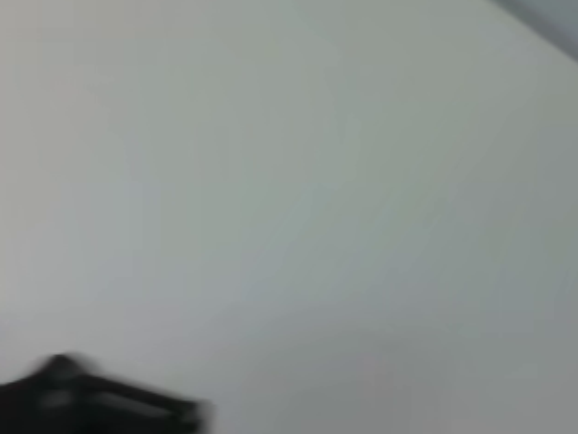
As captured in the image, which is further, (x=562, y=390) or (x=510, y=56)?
(x=510, y=56)

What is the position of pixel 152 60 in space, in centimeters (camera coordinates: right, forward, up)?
(-7.9, 65.3, 9.1)

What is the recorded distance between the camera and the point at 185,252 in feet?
1.773

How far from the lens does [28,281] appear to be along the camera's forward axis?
1.770 ft

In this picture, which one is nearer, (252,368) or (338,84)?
(252,368)

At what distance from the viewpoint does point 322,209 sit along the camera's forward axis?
1.805 feet

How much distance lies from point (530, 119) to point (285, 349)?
0.626 feet

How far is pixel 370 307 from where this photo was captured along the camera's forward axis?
0.503 metres

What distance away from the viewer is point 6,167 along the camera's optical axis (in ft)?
1.966

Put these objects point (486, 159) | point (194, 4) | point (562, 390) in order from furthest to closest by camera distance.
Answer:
1. point (194, 4)
2. point (486, 159)
3. point (562, 390)

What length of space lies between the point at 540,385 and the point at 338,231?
127 mm

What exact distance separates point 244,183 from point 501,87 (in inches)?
5.97

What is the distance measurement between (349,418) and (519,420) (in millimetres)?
69

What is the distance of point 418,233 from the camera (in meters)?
0.532

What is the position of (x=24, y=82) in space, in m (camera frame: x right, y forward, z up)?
(-0.150, 0.650, 0.077)

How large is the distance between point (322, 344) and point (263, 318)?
1.23 inches

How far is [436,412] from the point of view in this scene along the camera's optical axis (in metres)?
0.460

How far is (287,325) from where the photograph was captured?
502 mm

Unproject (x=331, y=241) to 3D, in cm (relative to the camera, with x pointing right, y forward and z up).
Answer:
(2.0, 53.4, -1.2)

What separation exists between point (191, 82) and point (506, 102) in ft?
0.583

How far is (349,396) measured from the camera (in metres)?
0.471

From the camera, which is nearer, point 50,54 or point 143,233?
point 143,233

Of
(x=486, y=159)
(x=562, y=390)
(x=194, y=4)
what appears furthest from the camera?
(x=194, y=4)
